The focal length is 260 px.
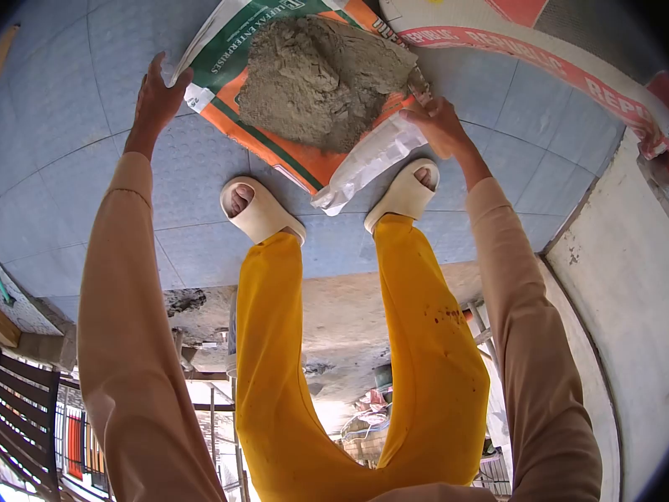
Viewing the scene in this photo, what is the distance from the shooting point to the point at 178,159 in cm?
43.5

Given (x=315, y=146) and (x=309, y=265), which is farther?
(x=309, y=265)

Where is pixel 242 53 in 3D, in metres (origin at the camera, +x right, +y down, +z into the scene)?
(-0.140, -0.322, 0.302)

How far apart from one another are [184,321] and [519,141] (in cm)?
156.4

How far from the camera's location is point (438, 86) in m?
0.420

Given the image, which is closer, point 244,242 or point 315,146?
point 315,146

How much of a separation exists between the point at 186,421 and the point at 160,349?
67mm

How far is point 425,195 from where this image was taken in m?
0.585

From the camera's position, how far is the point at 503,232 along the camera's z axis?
27.7 cm

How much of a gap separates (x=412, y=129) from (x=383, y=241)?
265 mm

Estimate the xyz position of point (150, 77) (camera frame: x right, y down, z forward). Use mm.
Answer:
(-233, -234, 211)

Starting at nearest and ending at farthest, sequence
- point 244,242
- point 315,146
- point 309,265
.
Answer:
1. point 315,146
2. point 244,242
3. point 309,265

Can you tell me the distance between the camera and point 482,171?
329mm

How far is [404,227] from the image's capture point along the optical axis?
1.904 feet

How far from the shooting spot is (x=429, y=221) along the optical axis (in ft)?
2.520

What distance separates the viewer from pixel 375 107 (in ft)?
1.441

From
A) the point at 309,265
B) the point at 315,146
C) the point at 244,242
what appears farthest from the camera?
the point at 309,265

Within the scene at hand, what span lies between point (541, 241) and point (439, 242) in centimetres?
82.1

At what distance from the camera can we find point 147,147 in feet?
0.703

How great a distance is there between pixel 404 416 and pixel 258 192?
0.543 metres

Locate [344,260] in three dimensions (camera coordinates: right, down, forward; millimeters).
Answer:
(34, 33, 840)

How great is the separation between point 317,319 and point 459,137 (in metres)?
1.194
